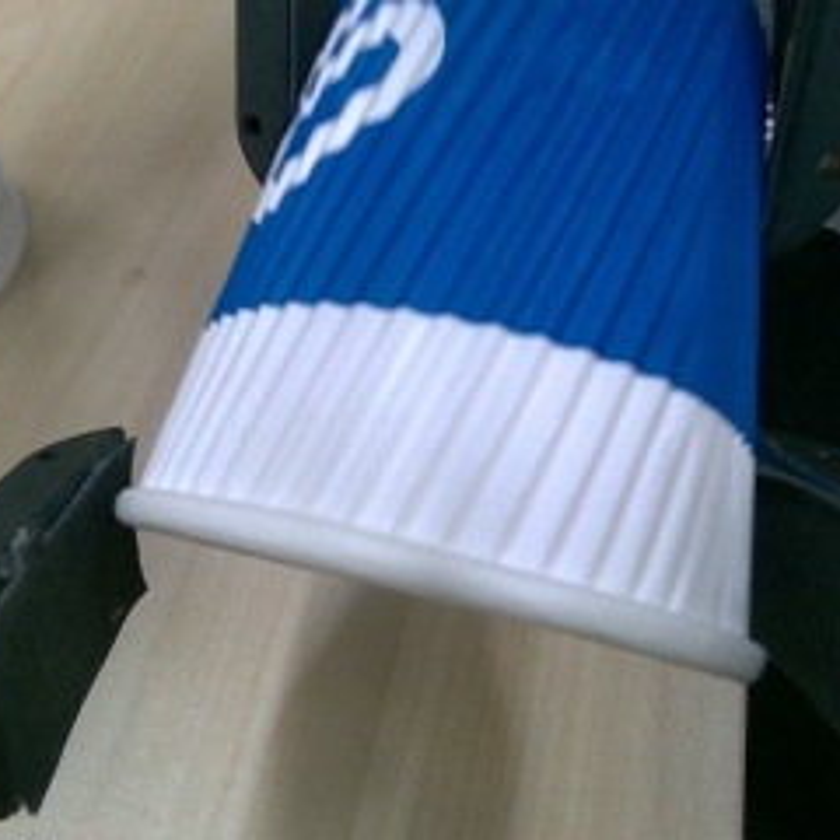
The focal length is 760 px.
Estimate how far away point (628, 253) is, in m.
0.071
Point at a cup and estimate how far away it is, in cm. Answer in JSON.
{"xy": [460, 428], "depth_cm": 6.7}
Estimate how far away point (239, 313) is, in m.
0.080
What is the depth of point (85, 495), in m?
0.082
